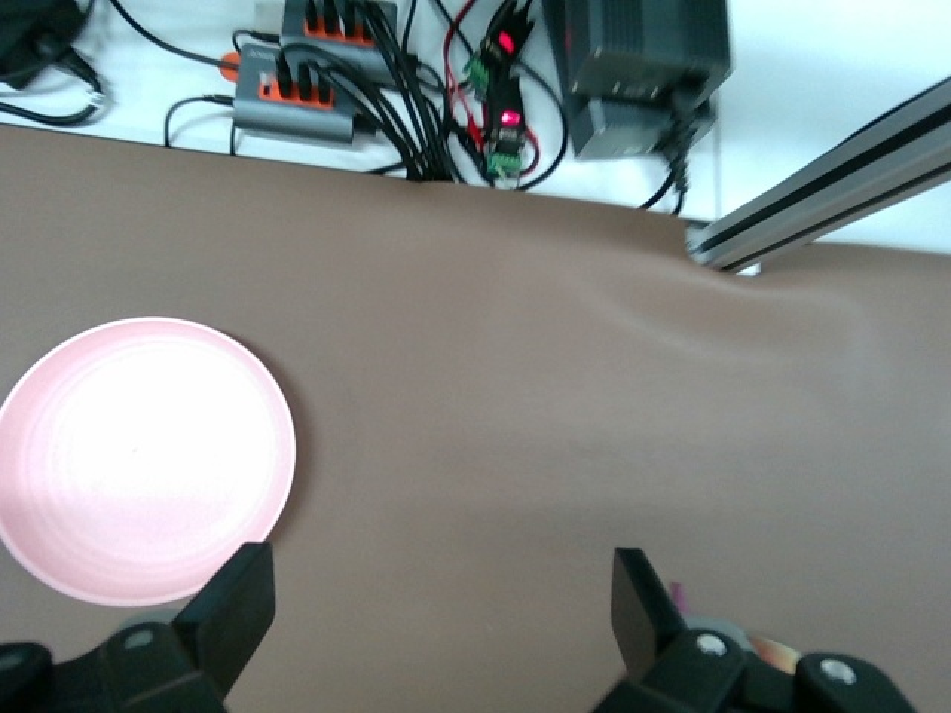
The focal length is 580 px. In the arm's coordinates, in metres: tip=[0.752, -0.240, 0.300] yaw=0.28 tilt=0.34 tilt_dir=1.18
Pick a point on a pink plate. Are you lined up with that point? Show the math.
Pink plate: pixel (146, 434)
Spot straight below the gripper: (388, 507)
Offset right in the picture ≈ -0.176 m
Offset up in the picture ≈ 0.057 m
Picture right, in the arm's axes = (cos(yaw), sin(yaw)) = (cos(0.28), sin(0.28)) = (0.961, 0.276)
Picture up, in the arm's axes = (-sin(yaw), cos(yaw)) = (-0.276, 0.961)
Move = offset right * picture right + offset up * picture up = -0.176 * (0.961, 0.276) + 0.057 * (-0.276, 0.961) = (-0.185, 0.006) m
Target = tip + move = (0.752, -0.240) + (-0.185, 0.006) = (0.567, -0.234) m
Length of the move = sqrt((-0.185)^2 + 0.006^2) = 0.185 m
Lined up (within 0.02 m)? 0.185 >= 0.02, so no
